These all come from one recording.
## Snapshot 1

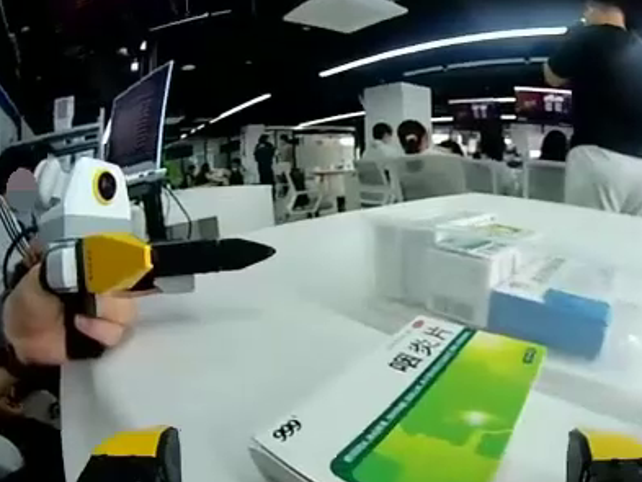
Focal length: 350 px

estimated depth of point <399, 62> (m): 4.42
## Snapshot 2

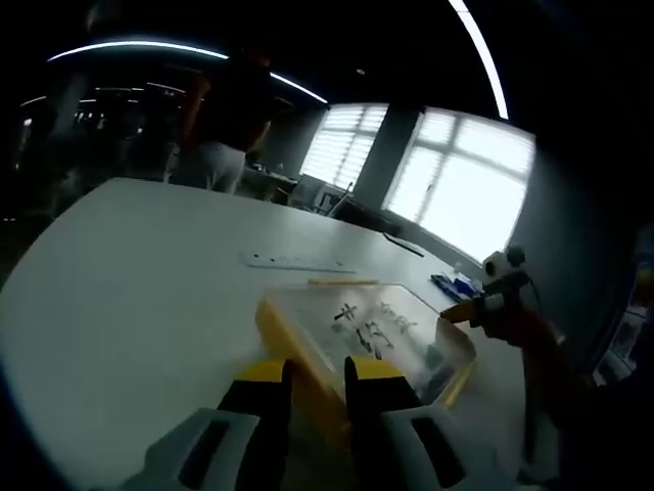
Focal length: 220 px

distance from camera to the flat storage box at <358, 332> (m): 0.16
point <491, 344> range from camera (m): 0.47
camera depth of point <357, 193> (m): 3.18
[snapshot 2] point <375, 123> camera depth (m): 2.94
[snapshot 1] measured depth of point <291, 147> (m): 4.92
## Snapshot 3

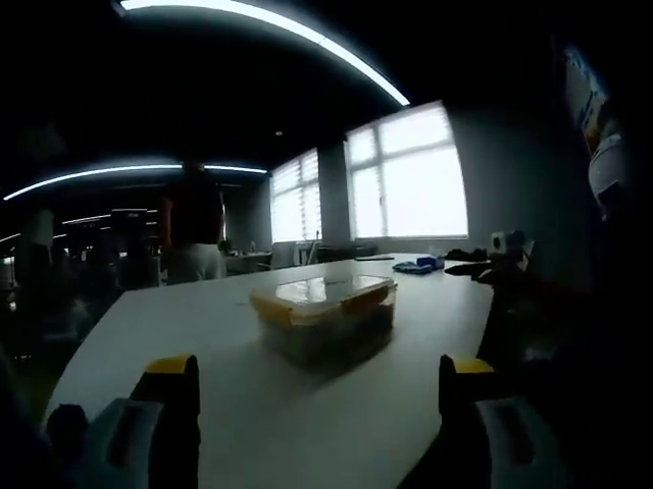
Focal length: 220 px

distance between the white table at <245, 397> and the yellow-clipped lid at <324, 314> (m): 0.15
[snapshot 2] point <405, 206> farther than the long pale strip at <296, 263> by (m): 2.10
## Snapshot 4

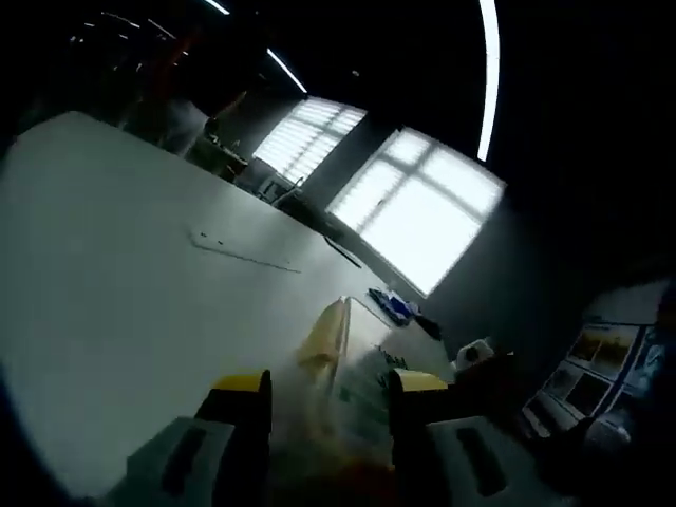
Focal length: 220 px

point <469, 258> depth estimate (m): 2.07
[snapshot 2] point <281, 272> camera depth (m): 0.41
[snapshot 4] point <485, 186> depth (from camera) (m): 2.04
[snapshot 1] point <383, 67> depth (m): 4.60
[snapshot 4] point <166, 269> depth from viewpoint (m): 0.20
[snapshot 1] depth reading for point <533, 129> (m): 2.80
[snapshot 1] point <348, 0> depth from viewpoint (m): 2.80
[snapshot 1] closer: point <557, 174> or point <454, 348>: point <454, 348>
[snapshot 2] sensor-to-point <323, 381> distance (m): 0.10
